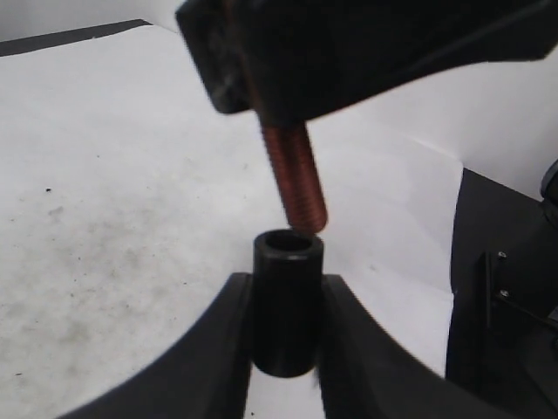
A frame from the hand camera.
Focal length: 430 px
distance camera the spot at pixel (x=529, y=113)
about 60.8 cm
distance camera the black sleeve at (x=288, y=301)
about 10.5 cm
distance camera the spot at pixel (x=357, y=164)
about 58.3 cm
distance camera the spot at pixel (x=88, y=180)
about 40.5 cm
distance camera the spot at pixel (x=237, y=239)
about 39.8 cm
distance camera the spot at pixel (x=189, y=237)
about 38.2 cm
